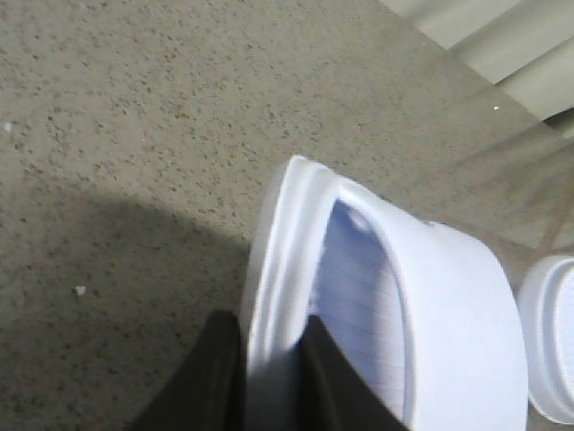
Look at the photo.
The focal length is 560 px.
The estimated depth of pixel column 62, row 366 from the camera is 21.3cm.
Seen from the camera, pixel column 153, row 185 lies further off than pixel column 463, row 306 by about 12.5cm.
The photo places pixel column 376, row 303 at a depth of 15.3cm.
